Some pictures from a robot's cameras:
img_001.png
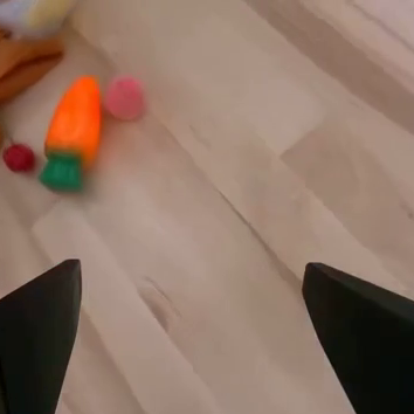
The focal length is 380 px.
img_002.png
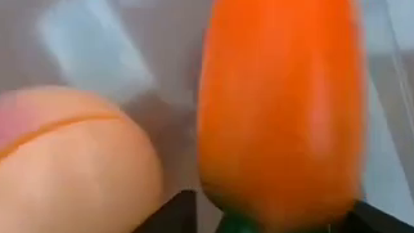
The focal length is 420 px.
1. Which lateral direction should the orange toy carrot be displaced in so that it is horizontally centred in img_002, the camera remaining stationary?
left
